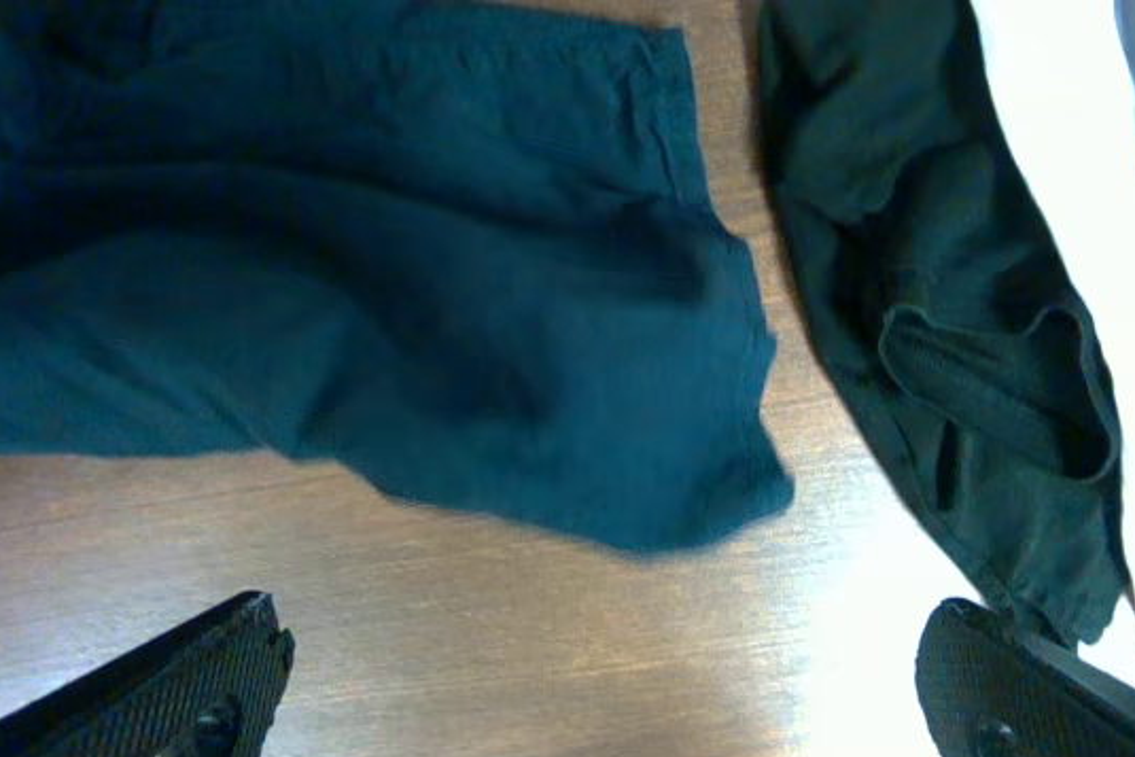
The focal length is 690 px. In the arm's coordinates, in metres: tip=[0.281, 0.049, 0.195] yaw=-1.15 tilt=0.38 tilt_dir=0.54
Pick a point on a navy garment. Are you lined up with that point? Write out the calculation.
Navy garment: at (949, 317)
Going straight down, the gripper lands at: (624, 442)
Offset right in the image ≈ 0.125 m
Offset up in the image ≈ 0.051 m
Image right, in the arm's axes = (cos(yaw), sin(yaw)) = (cos(-1.15), sin(-1.15)) = (0.408, -0.913)
Image up, in the arm's axes = (-sin(yaw), cos(yaw)) = (0.913, 0.408)
Move = offset right * image right + offset up * image up = 0.125 * (0.408, -0.913) + 0.051 * (0.913, 0.408) = (0.098, -0.093) m
Target = tip + move = (0.281, 0.049) + (0.098, -0.093) = (0.379, -0.044) m
Length of the move = sqrt(0.098^2 + (-0.093)^2) = 0.135 m
Lined up (within 0.02 m)? 0.135 >= 0.02, so no
